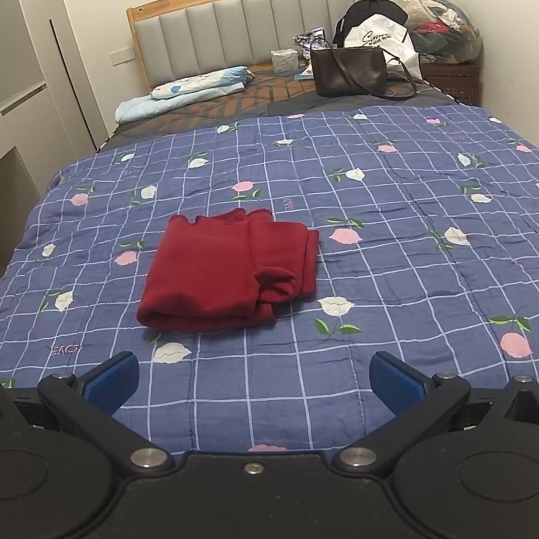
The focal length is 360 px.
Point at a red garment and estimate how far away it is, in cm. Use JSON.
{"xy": [219, 272], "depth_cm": 53.5}
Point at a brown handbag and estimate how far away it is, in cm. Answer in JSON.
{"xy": [344, 72], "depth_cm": 123.0}
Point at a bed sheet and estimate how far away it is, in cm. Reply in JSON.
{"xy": [441, 218], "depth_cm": 62.2}
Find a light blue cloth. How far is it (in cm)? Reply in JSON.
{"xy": [137, 108], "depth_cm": 152.6}
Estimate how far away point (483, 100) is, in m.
1.834
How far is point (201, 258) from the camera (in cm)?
56.0
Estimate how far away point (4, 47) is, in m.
1.361
